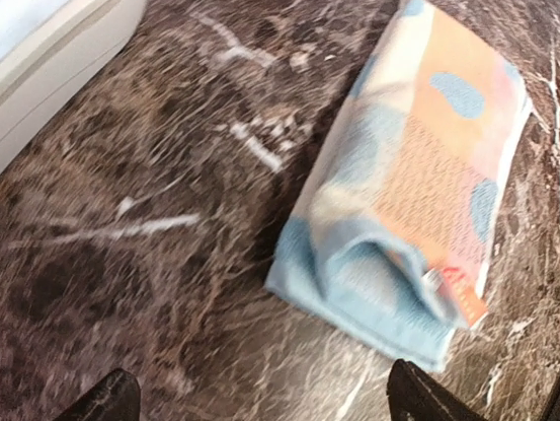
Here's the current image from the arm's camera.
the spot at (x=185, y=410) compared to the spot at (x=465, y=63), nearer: the spot at (x=185, y=410)
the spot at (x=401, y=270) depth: 0.18 m
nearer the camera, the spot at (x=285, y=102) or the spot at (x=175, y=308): the spot at (x=175, y=308)
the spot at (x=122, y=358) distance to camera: 0.16 m
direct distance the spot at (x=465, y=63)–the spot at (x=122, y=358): 0.30 m
